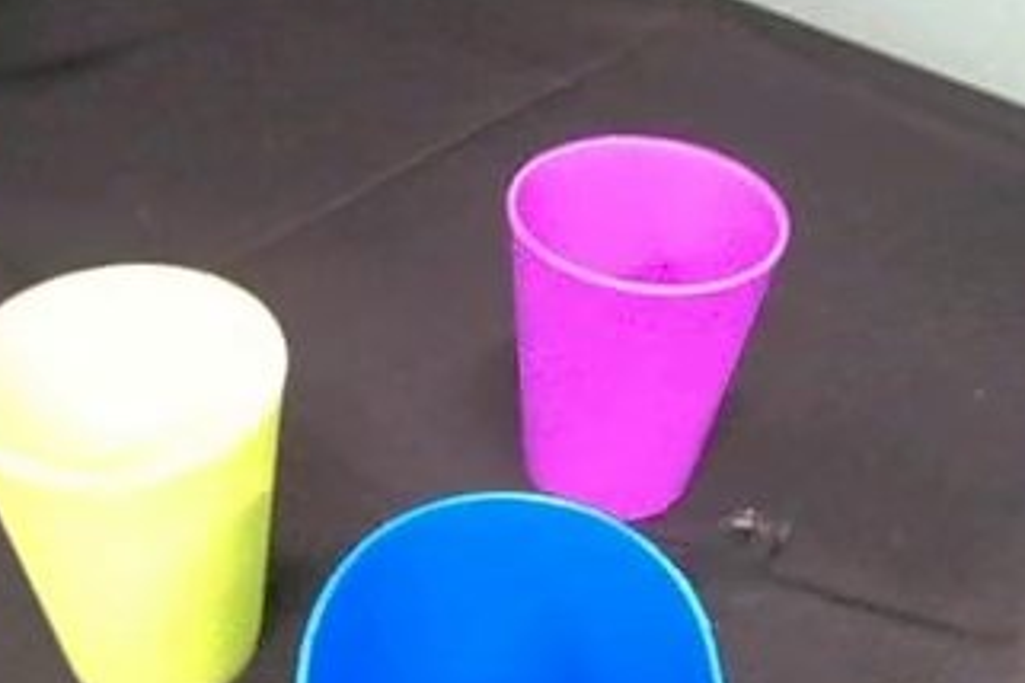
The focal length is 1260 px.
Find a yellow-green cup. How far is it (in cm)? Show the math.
Pixel: (116, 394)
Opposite edges: (65, 274), (251, 652)
Apparent size = √((251 - 65)² + (652 - 274)²) = 421 px
True size ≈ 9.1 cm
Depth = focal length × true size / apparent size = 1260 × 9.1 / 421 = 27.2 cm
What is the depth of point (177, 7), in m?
0.551
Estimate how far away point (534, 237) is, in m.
0.308
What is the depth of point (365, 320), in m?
0.386
